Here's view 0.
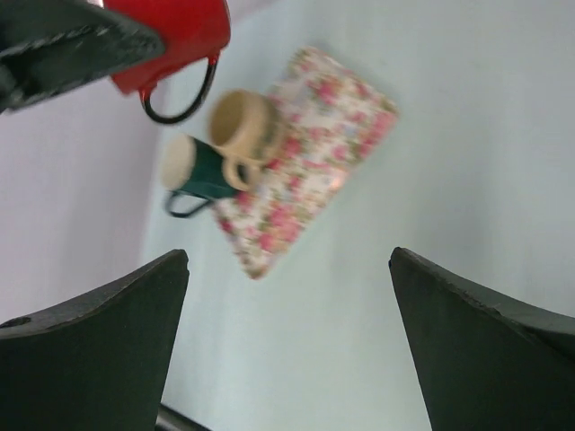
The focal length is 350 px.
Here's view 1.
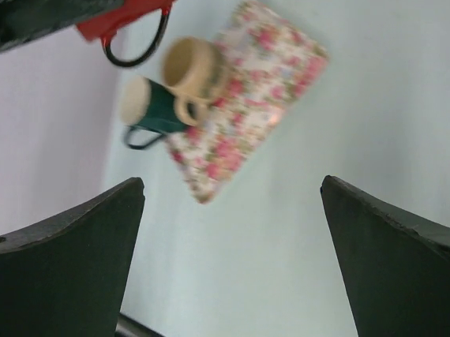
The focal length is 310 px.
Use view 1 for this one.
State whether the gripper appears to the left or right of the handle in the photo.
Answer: right
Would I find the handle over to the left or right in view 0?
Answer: left
